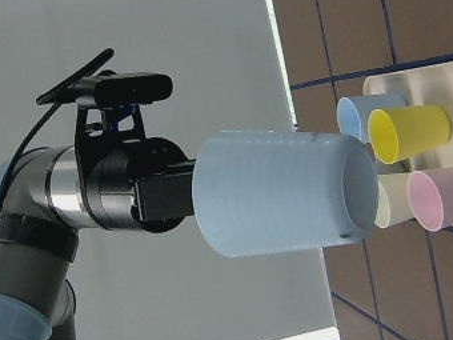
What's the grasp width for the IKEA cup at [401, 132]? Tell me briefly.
6.4 cm, roughly.
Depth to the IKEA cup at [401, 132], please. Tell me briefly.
The IKEA cup at [401, 132] sits about 80.8 cm away.
